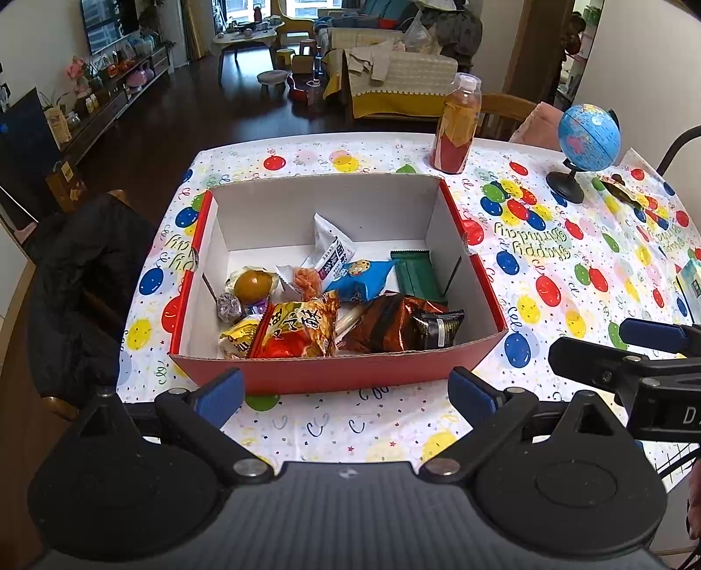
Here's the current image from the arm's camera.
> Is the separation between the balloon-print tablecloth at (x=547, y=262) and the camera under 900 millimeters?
yes
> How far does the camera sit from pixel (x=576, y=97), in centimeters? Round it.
94 centimeters
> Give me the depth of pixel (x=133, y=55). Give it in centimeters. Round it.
235 centimeters
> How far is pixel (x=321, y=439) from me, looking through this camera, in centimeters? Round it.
30 centimeters
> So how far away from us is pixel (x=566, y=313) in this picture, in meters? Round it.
0.39 meters
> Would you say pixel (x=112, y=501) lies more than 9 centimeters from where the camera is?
no
